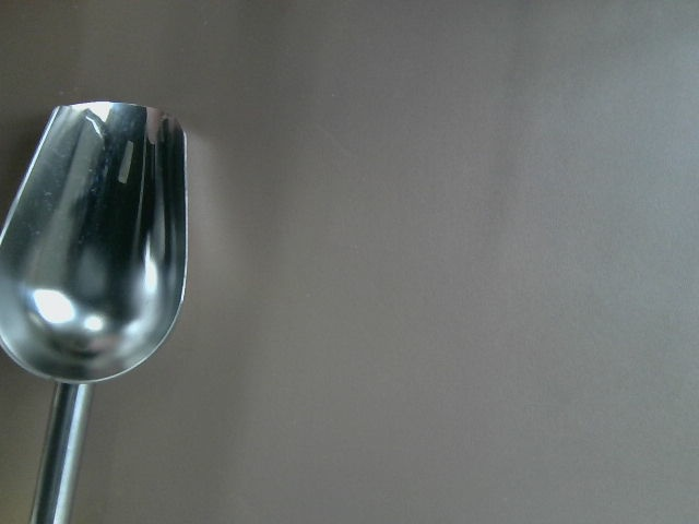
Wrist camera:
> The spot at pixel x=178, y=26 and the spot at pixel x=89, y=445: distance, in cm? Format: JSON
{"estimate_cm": 25.2}
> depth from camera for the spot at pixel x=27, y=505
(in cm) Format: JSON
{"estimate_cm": 30.7}
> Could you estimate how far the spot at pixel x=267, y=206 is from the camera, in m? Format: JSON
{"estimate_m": 0.292}
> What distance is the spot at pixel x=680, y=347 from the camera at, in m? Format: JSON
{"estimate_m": 0.309}
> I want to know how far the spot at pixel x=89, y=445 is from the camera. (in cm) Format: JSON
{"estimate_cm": 30.5}
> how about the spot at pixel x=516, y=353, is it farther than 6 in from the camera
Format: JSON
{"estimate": true}
